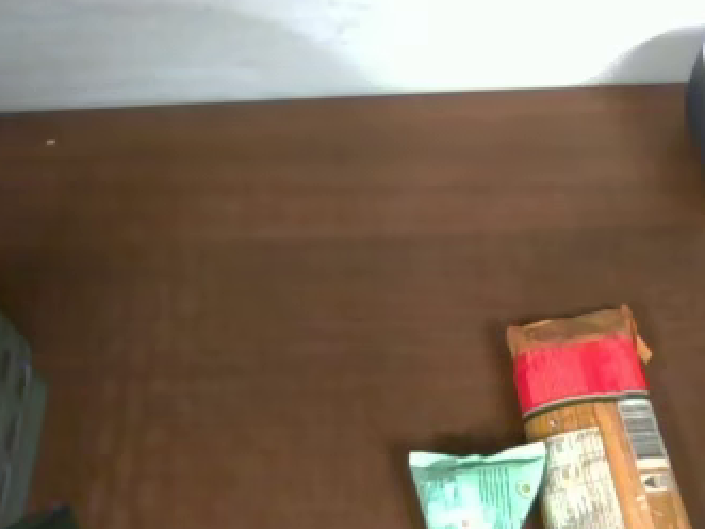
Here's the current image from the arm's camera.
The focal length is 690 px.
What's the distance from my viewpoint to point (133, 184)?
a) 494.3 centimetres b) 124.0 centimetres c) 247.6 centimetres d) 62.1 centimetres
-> d
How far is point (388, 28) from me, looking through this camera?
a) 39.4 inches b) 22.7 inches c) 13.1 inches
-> b
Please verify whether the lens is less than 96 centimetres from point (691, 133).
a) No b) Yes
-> b
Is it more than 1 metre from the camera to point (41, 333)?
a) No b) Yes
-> a
